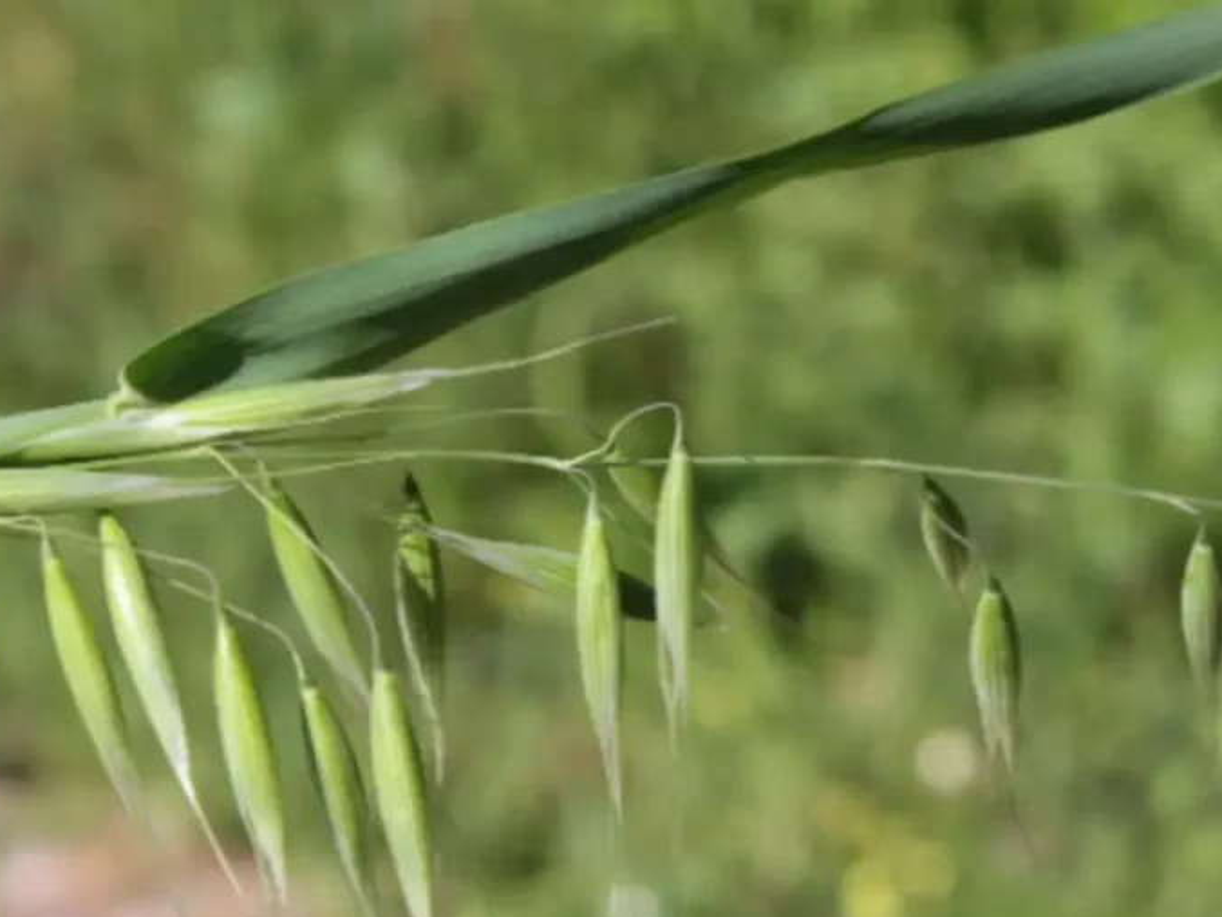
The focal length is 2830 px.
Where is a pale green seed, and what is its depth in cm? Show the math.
Pixel: (149, 662)
Edges: (102, 514), (237, 888)
Span in the image = sqrt((237 - 102)**2 + (888 - 514)**2) = 398 px
Physical span ~ 3.2 cm
Distance = focal length * physical span / span in the image = 2830 * 3.2 / 398 = 22.8 cm
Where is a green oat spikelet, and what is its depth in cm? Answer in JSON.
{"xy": [98, 702], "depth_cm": 22.9}
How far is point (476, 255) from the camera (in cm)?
21.2
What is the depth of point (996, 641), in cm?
24.2
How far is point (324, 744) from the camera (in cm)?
23.0
